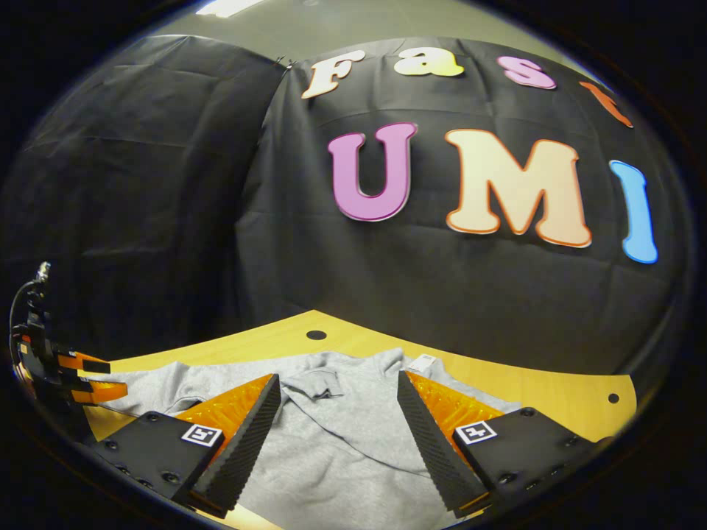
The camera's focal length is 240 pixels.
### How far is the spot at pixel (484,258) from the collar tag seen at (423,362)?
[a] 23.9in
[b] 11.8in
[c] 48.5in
b

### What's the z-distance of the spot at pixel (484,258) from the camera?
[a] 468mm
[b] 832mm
a

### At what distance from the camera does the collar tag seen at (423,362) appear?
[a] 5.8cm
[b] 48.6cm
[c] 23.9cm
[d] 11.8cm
b

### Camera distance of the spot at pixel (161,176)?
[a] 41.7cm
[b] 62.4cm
b

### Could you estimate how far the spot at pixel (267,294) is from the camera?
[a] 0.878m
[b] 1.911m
a

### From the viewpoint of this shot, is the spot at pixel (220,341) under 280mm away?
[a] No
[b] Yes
a

